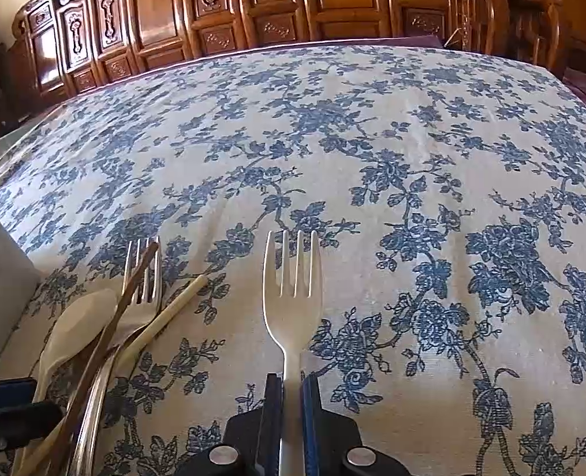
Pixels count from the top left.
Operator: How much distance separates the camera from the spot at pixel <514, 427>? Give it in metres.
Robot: 0.102 metres or so.
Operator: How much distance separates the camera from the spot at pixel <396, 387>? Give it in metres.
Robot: 0.125 metres or so.
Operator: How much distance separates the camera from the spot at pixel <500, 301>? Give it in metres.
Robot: 0.145 metres or so.
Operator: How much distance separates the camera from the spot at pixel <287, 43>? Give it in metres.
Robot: 1.099 metres or so.
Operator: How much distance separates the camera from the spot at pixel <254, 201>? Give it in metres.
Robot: 0.227 metres or so.
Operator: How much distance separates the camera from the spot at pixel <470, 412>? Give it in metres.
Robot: 0.111 metres or so.
